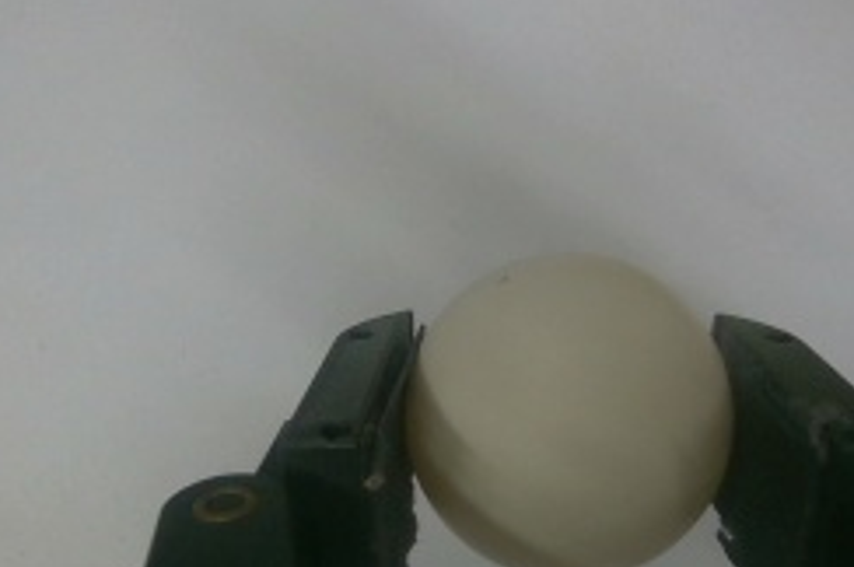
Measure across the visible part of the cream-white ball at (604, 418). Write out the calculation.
Actual size ~ 3.7 cm
Edge pixels: (411, 418), (729, 418)
Size in pixels = 729 - 411 = 318 px
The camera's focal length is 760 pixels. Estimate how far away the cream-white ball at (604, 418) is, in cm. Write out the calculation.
Distance from the camera = focal length * actual size / size in pixels = 760 * 3.7 / 318 = 8.8 cm
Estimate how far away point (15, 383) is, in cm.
19.6
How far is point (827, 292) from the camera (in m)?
0.222
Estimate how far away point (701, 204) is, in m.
0.224
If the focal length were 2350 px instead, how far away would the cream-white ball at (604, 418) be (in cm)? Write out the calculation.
Distance from the camera = focal length * actual size / size in pixels = 2350 * 3.7 / 318 = 27.3 cm
